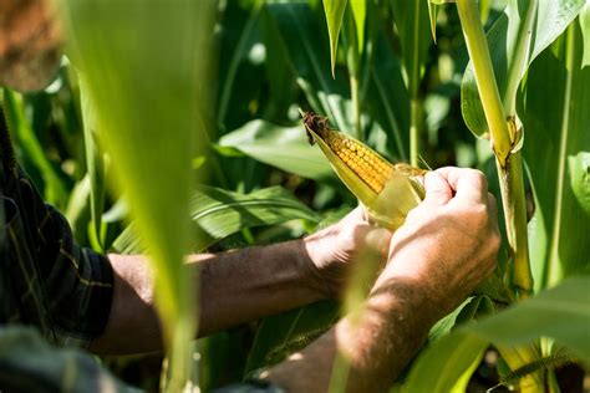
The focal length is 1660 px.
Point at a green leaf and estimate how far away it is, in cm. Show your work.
Position in the image: (228, 214)
Edges: (113, 244), (300, 202)
Span in pixels = sqrt((300 - 113)^2 + (244 - 202)^2) = 192 px
Real span: about 24.0 cm
Depth = focal length * real span / span in pixels = 1660 * 24.0 / 192 = 207.5 cm
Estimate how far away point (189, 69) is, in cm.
112.1
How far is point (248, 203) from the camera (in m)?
2.092
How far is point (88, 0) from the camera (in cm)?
110.1
